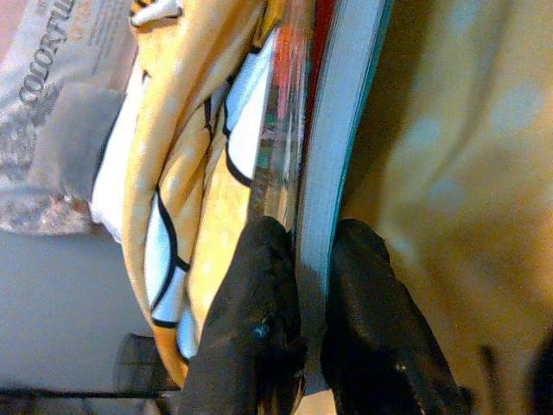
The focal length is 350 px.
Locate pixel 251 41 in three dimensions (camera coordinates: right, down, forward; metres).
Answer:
(-0.019, -0.125, 0.267)

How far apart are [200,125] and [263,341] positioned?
249mm

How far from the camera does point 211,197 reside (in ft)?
0.932

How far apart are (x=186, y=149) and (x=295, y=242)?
0.748ft

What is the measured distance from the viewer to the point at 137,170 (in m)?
0.277

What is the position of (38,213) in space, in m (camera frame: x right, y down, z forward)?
(-0.768, 0.023, 1.130)

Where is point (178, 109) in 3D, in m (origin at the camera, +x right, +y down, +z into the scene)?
(-0.074, -0.073, 0.265)

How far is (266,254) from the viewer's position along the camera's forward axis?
0.233 feet

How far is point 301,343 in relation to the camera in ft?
0.212

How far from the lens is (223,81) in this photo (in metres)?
0.280

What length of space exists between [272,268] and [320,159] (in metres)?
0.025

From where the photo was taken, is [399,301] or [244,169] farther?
[244,169]

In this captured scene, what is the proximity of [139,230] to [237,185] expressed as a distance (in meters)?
0.106

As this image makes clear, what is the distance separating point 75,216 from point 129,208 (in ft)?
3.185

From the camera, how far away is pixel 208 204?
0.286 meters

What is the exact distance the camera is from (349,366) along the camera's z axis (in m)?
0.065

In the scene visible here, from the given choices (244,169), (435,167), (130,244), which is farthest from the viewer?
(130,244)

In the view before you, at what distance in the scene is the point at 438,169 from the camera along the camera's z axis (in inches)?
3.94

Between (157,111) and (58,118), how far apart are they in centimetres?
96.8

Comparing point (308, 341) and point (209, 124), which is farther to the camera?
point (209, 124)

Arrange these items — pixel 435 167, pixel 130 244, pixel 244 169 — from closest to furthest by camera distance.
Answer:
1. pixel 435 167
2. pixel 244 169
3. pixel 130 244

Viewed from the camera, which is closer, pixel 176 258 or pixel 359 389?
pixel 359 389

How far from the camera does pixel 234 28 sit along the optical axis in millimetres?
258
